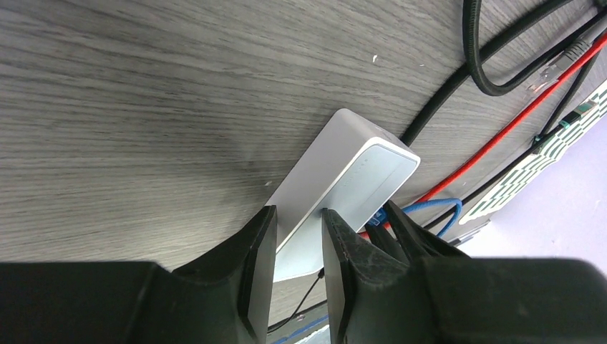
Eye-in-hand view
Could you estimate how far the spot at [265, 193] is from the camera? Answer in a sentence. In this image, the depth of the spot at [265, 193] is roughly 6.0 inches.
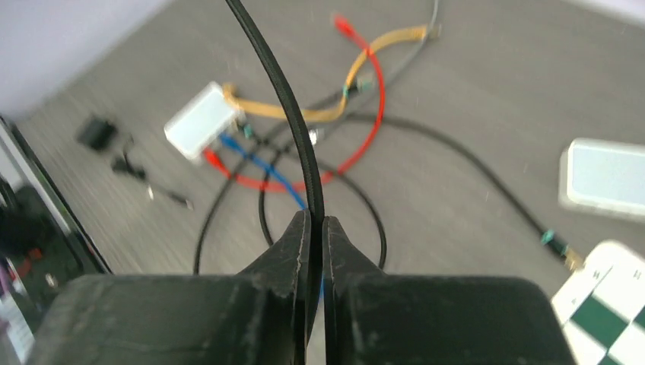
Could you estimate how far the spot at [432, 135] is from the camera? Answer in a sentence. In this image, the depth of the spot at [432, 135] is roughly 16.4 inches.
